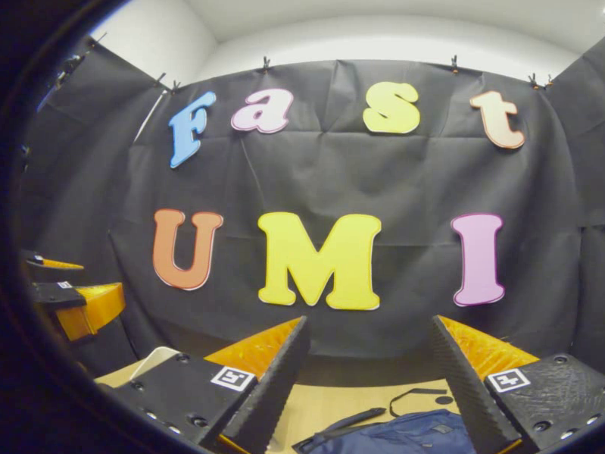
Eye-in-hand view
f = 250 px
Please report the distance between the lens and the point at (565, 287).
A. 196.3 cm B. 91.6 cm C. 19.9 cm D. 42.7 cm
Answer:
D
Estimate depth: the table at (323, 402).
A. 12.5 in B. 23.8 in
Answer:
B
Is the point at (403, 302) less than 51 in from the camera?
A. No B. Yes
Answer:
B
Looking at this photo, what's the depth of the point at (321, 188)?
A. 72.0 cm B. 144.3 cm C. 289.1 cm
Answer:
A
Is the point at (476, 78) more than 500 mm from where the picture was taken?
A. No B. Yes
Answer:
B
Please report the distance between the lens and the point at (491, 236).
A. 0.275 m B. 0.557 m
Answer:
B
